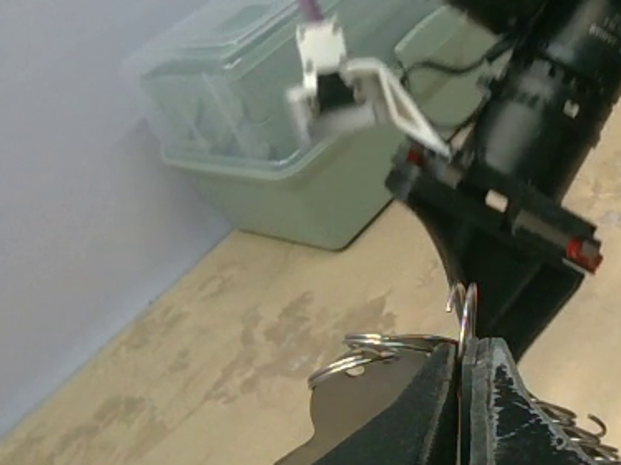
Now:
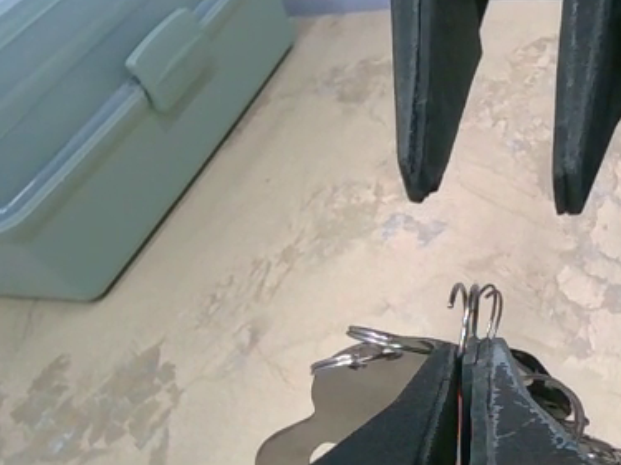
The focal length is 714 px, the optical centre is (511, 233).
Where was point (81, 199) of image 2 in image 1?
[343, 161]
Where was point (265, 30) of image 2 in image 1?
hidden
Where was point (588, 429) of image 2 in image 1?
out of view
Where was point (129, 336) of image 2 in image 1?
[363, 285]
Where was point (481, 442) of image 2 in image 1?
on the gripper
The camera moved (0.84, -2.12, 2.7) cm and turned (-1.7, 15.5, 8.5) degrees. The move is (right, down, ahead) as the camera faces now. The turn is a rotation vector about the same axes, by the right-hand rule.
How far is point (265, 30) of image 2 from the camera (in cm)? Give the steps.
In image 1: hidden, so can't triangulate
Depth ~ 77.7 cm
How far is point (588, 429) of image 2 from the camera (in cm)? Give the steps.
In image 1: out of view, so can't triangulate
Depth ~ 41.8 cm
